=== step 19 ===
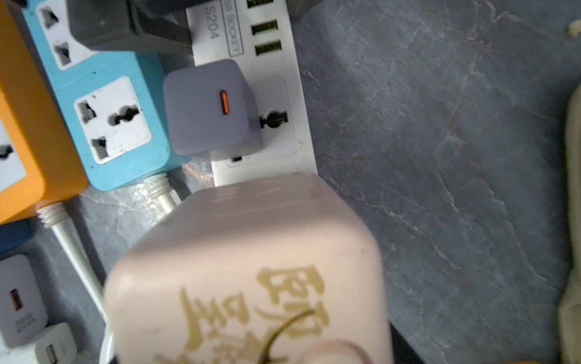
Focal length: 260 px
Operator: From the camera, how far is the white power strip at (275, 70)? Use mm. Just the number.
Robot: 126
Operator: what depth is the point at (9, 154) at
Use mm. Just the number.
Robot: 127
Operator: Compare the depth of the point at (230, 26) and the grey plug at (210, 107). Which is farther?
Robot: point at (230, 26)
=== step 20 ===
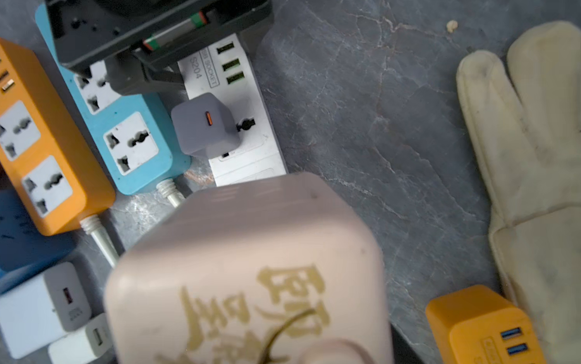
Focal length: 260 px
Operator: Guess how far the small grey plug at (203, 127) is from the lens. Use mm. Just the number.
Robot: 143
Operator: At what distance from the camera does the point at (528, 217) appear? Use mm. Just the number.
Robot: 202
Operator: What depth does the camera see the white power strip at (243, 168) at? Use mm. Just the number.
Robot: 180
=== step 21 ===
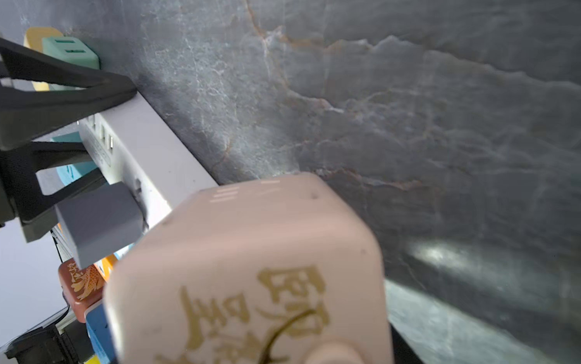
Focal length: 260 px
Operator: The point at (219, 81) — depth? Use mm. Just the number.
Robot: 114
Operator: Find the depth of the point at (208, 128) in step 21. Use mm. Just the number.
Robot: 129
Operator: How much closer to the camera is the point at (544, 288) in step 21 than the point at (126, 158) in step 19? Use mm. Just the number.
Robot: 43
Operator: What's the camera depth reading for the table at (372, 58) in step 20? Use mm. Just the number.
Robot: 203
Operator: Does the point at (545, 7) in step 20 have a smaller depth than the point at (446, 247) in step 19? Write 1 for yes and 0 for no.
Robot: 0
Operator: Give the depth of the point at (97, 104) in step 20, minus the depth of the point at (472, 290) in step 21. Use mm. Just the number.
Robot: 89
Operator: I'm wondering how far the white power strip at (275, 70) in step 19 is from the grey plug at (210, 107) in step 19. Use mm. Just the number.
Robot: 48
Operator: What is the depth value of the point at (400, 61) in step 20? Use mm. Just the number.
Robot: 204
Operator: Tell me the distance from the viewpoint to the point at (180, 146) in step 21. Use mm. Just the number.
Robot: 143
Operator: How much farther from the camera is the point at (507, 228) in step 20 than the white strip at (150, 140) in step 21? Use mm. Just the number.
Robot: 62
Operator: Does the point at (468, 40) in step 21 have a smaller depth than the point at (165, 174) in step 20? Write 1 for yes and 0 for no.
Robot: 1
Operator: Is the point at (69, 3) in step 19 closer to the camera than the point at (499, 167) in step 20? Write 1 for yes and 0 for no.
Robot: 1
